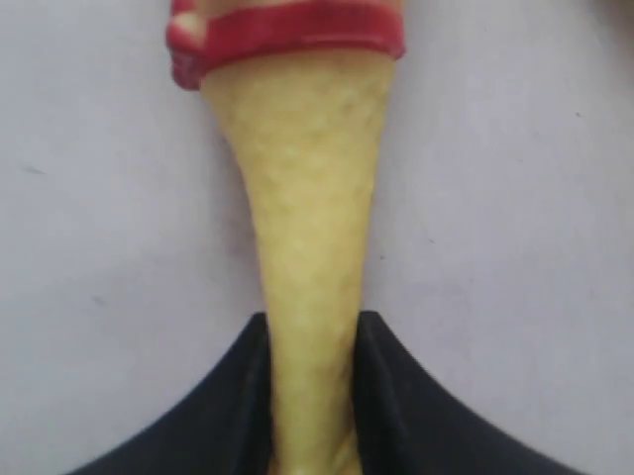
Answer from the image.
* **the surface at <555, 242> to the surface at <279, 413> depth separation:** 7.5 centimetres.
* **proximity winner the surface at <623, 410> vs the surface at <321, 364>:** The surface at <321, 364>.
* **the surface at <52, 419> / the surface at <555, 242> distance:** 16.7 centimetres.
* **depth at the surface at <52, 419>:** 14.0 centimetres.
